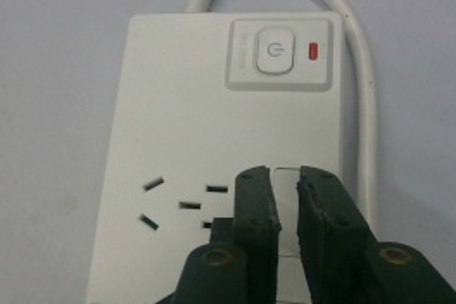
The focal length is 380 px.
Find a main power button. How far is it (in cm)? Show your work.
Pixel: (273, 50)
Edge pixels: (258, 50), (292, 50)
Apparent size = 292 - 258 = 34 px
True size ~ 1.3 cm
Distance from the camera = focal length * true size / apparent size = 380 * 1.3 / 34 = 14.5 cm
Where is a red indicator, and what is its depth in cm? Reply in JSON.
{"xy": [313, 44], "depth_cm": 13.5}
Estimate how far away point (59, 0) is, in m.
0.187
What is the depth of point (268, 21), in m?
0.139
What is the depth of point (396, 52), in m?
0.158
